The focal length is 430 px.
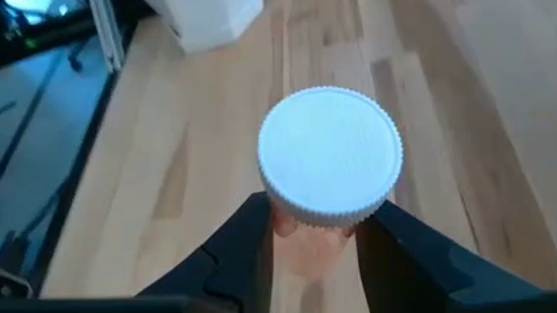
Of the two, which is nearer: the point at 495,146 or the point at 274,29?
the point at 495,146

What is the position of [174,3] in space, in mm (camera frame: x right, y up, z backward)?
(-113, 167, -456)

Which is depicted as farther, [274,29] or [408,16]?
[274,29]

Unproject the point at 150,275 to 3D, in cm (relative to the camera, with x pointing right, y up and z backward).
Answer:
(-10.4, -9.6, -35.0)

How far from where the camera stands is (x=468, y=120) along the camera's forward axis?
33.0cm

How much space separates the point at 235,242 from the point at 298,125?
0.02 m

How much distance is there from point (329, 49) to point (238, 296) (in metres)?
0.40

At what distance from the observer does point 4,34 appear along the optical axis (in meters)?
0.66

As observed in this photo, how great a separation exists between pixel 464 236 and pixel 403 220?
8.60 inches

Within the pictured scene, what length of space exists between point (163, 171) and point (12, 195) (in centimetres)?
179.6

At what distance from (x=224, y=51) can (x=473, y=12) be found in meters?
0.27

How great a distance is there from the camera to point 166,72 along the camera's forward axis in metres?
0.52

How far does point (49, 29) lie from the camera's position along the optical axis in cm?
68.7

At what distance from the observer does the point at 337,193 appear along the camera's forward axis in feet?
0.23

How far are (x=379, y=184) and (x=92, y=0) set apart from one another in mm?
594

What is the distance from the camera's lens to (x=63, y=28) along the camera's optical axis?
2.202ft

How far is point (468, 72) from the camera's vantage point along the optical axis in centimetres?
35.6

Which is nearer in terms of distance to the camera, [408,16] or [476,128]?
[476,128]

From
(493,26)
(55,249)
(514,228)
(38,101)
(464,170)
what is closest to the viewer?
(514,228)

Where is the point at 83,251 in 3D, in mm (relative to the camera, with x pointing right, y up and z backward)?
(-178, -87, -392)

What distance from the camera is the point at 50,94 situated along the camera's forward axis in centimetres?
228.5

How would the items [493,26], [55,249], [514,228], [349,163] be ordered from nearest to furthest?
[349,163] < [514,228] < [493,26] < [55,249]

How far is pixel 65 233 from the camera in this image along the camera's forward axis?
414 mm
